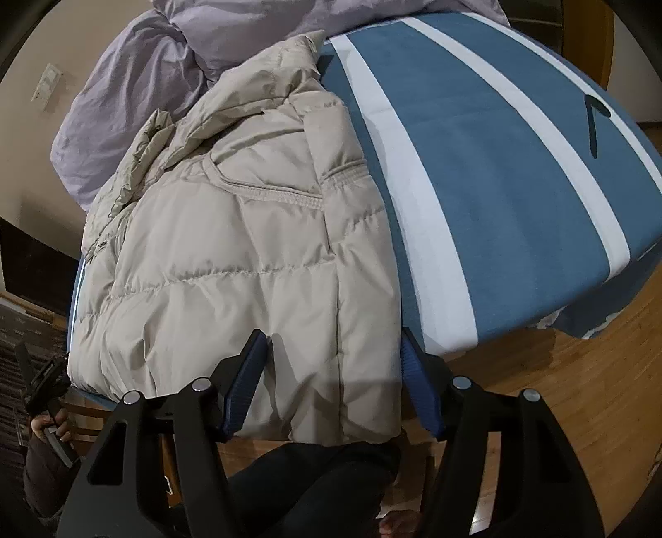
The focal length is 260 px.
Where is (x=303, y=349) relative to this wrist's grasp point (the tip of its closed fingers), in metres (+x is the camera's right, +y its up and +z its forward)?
(-0.014, 0.002, -0.025)

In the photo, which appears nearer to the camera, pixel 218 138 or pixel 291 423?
pixel 291 423

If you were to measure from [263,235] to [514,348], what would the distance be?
886 millimetres

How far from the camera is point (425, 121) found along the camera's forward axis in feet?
0.544

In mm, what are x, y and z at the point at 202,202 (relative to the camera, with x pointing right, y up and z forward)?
(-93, 48, 160)

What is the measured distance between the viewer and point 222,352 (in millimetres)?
114

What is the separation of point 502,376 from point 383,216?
2.756 ft

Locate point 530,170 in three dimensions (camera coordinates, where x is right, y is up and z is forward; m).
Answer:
(0.131, 0.066, 0.121)

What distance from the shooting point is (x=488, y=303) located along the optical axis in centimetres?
10.8

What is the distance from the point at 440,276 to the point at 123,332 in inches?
8.54

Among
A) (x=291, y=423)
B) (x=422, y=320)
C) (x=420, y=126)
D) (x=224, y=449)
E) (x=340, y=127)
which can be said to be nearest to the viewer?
(x=291, y=423)

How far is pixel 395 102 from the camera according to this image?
187 millimetres

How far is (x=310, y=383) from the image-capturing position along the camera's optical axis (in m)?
0.097

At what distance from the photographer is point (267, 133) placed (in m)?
0.164

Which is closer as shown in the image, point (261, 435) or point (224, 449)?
point (261, 435)

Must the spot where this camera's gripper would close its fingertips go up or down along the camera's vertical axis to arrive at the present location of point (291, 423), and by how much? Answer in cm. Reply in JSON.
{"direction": "down", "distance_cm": 3.3}

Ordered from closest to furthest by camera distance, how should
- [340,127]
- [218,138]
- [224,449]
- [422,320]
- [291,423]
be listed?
[291,423] → [422,320] → [340,127] → [218,138] → [224,449]

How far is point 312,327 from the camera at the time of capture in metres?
0.108

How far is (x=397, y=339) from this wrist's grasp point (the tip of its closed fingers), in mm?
38

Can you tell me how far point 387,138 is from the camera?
171 millimetres

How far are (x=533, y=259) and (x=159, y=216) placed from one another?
0.261 metres

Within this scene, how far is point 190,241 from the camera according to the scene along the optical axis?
0.154m

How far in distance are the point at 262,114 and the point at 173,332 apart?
18.7cm

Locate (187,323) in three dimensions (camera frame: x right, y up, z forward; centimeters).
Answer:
(-8.4, -3.1, 12.6)

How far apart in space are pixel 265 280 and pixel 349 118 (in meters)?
0.119

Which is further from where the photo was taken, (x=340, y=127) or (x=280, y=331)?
(x=340, y=127)

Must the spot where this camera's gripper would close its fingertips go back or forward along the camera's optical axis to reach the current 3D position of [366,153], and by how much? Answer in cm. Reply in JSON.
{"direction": "forward", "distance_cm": 4.4}
